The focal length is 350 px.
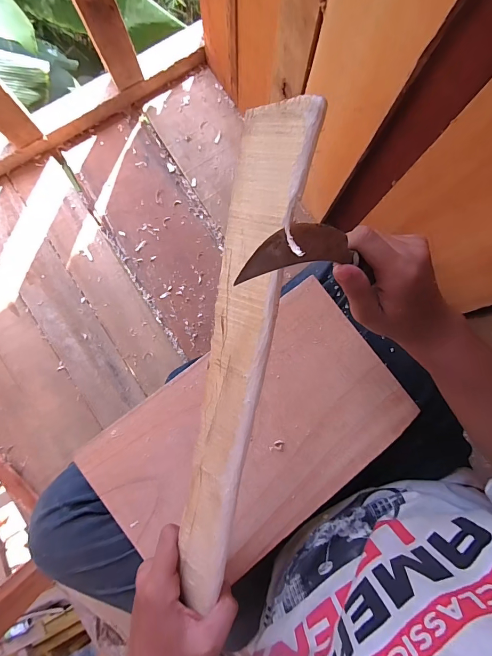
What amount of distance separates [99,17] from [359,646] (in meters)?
0.764

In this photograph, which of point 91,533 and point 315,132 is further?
point 91,533

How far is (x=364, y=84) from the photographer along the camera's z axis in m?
0.348

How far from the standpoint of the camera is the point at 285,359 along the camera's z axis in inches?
15.76

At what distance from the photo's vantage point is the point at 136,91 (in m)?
0.626

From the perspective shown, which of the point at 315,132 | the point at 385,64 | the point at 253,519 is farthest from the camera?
the point at 253,519

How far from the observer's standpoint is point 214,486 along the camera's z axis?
0.268 m

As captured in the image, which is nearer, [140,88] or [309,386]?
[309,386]

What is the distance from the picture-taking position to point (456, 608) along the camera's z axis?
0.224 m

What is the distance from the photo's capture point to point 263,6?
41.1 cm

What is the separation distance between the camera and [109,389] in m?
0.619

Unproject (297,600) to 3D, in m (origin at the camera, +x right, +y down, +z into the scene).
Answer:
(0.051, 0.268, 0.351)

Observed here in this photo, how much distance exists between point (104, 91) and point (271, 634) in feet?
2.660

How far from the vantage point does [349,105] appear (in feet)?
1.270

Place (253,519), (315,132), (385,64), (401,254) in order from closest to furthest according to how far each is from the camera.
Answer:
(315,132) → (401,254) → (385,64) → (253,519)

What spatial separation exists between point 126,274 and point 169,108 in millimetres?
322

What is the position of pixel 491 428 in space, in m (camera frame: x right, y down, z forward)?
(0.228, 0.094, 0.328)

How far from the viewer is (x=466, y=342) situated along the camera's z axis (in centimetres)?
30.2

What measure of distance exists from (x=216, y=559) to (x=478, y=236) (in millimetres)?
368

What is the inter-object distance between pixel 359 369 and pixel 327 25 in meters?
0.356

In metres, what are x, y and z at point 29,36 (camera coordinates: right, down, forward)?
(-0.688, -0.926, 1.110)

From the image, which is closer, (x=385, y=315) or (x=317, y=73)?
(x=385, y=315)

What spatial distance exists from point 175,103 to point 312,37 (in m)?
0.361
